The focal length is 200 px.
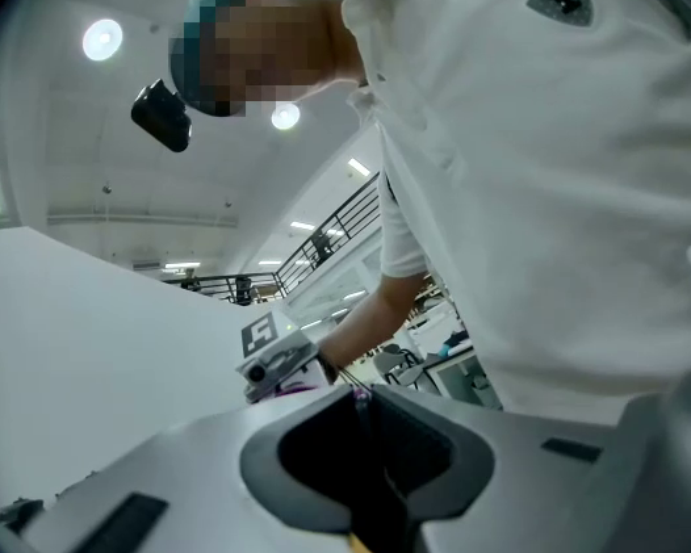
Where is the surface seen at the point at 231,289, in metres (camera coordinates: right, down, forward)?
(-2.697, 0.290, 4.411)

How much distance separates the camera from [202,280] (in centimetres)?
399.6

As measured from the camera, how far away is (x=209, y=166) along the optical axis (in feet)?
12.203

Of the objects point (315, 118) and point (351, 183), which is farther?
point (351, 183)

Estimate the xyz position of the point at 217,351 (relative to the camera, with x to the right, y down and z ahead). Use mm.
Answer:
(-1524, 862, 2057)

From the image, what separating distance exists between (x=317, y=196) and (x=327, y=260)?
2010 millimetres

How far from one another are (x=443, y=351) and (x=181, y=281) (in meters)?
5.029

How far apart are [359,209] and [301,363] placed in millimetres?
4775

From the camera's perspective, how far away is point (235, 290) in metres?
4.491

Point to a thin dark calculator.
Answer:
[385, 544]

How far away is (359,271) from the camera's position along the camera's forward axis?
4.141m

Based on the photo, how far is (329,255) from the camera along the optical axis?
4858 millimetres

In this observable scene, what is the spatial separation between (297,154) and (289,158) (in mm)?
215

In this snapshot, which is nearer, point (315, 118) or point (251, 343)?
point (251, 343)

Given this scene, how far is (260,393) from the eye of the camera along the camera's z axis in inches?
7.68

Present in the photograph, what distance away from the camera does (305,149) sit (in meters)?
4.183

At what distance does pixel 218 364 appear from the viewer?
1977mm

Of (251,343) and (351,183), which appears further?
(351,183)
